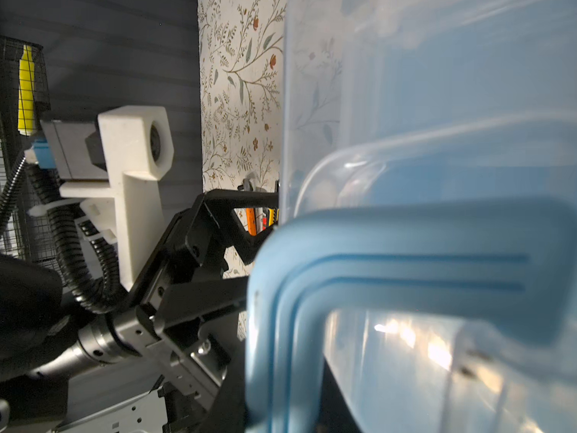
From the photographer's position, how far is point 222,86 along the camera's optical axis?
467 mm

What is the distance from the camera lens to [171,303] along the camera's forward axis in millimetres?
111

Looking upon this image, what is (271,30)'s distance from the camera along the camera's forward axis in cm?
31.2

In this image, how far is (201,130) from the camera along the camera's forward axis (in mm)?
594

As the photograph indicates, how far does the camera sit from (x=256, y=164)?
0.383 m

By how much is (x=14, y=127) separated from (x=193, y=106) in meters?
0.337

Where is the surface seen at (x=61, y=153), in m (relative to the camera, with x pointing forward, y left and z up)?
(0.114, 0.105, 0.027)

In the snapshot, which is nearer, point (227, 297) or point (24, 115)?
point (227, 297)

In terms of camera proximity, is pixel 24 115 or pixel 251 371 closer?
pixel 251 371

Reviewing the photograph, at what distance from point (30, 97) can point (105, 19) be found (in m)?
0.255

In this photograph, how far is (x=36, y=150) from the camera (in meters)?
0.121

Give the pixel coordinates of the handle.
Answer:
(402, 257)

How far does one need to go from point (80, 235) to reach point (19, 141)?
52.2 cm

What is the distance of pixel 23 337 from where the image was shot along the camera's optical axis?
0.430 ft

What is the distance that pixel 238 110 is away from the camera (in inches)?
16.27

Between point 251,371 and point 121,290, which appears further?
point 121,290

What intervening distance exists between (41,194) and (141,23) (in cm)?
59.0

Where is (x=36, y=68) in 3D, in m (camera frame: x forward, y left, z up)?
(0.360, 0.372, 0.205)
